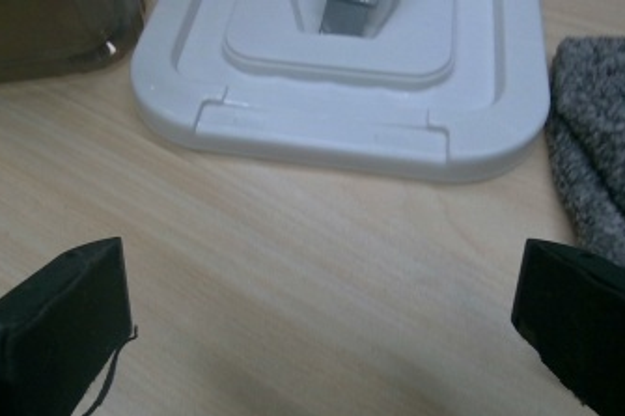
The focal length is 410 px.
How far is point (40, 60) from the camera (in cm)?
18.7
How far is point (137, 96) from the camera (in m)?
0.161
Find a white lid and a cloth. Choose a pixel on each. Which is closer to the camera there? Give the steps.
White lid: pixel (338, 84), depth ≈ 16.9 cm
Cloth: pixel (618, 168), depth ≈ 13.1 cm
Comparison: 13.1 < 16.9
Answer: cloth
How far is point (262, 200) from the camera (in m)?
0.150
